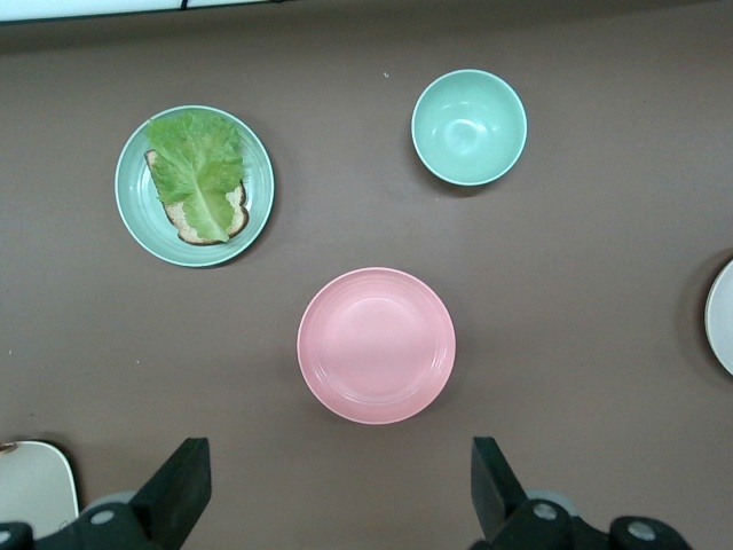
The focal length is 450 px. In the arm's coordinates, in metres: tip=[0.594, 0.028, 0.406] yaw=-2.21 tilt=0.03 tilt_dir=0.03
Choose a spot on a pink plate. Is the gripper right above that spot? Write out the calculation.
Pink plate: pixel (375, 335)
Where the gripper would land: (368, 307)
Gap right in the picture ≈ 0.008 m
Gap up in the picture ≈ -0.035 m
Picture right, in the arm's axes = (cos(yaw), sin(yaw)) = (cos(-2.21), sin(-2.21)) = (-0.597, -0.803)
Picture up, in the arm's axes = (-sin(yaw), cos(yaw)) = (0.803, -0.597)
Move = gap right * picture right + gap up * picture up = 0.008 * (-0.597, -0.803) + (-0.035) * (0.803, -0.597) = (-0.033, 0.014) m
Target = tip + move = (0.594, 0.028) + (-0.033, 0.014) = (0.561, 0.042) m
Length of the move = sqrt((-0.033)^2 + 0.014^2) = 0.036 m
Lined up (within 0.02 m)? 0.036 >= 0.02, so no
